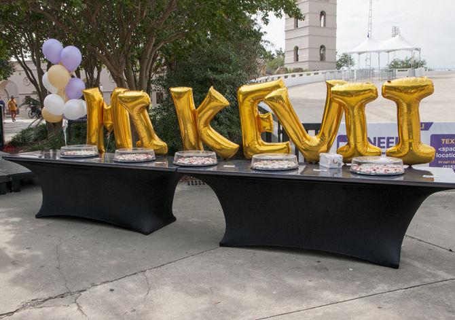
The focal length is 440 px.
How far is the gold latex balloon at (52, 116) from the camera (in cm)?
692.4
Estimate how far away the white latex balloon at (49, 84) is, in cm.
677.0
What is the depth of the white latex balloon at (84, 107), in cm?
680.9
